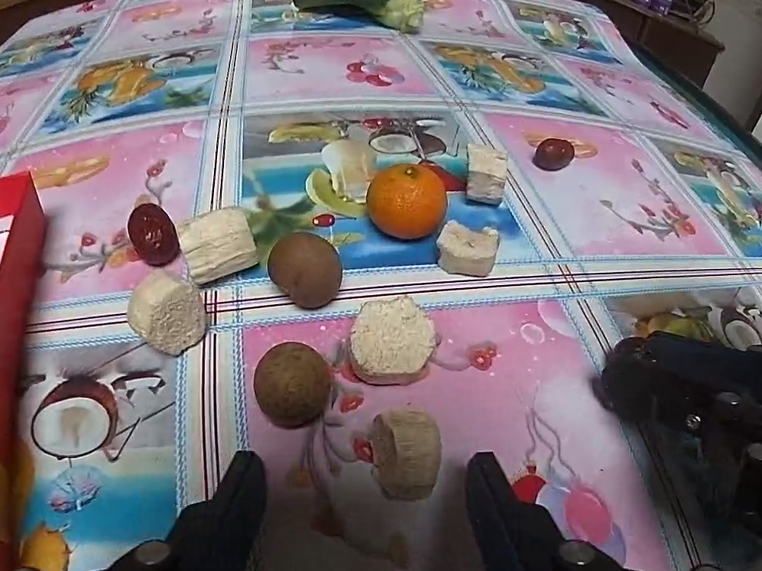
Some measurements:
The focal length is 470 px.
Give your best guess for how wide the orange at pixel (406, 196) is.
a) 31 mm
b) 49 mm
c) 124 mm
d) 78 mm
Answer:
a
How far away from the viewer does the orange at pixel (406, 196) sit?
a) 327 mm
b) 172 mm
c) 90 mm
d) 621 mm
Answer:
b
